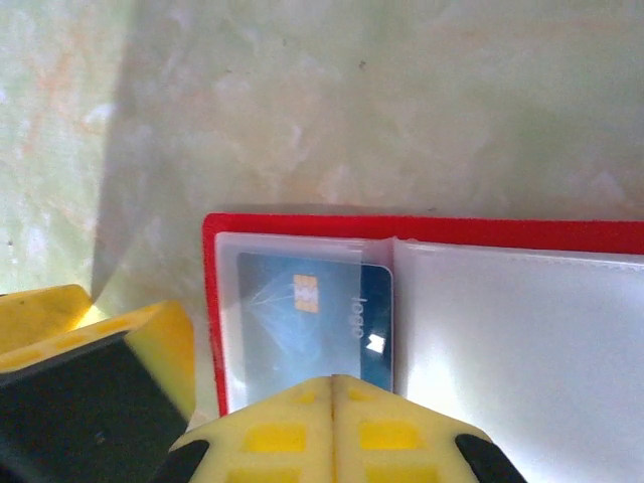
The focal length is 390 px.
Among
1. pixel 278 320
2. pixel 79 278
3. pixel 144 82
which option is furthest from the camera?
pixel 79 278

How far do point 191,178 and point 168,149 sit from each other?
0.057ft

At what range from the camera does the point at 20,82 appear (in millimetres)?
216

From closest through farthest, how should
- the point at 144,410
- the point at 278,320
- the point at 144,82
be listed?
the point at 144,410
the point at 278,320
the point at 144,82

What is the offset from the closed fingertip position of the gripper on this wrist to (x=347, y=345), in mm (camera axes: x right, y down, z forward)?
(5, -6, 23)

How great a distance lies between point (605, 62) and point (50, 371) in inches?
5.43

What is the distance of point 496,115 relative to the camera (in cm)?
9.0

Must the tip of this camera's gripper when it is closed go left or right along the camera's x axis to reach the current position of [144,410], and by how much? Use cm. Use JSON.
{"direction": "left", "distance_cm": 5.2}

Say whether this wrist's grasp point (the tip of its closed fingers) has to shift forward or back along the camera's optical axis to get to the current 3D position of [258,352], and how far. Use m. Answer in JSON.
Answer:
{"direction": "forward", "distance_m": 0.045}

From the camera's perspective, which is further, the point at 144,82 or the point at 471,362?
the point at 144,82

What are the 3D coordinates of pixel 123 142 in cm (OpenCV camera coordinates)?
(-8.9, -4.4, 17.1)

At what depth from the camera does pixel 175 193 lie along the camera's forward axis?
0.156 metres

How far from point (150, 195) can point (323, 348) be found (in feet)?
0.331

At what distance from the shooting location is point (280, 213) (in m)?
0.128

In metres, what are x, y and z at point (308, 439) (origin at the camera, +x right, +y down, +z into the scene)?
(-0.003, 0.033, 0.064)

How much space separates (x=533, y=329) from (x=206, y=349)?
0.122m

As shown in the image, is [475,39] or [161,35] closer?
[475,39]

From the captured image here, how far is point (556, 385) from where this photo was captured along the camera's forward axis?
0.275ft

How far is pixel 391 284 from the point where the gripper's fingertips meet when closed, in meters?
0.032

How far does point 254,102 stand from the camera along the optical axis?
0.420 feet

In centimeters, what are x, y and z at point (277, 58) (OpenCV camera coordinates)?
(-1.5, -5.7, 12.1)

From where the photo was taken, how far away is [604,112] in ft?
0.259

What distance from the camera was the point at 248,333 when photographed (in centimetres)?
13.9

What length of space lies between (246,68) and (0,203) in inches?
9.06

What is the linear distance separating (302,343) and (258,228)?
0.041m

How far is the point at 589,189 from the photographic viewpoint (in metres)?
0.082

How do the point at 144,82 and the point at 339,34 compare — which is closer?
the point at 339,34
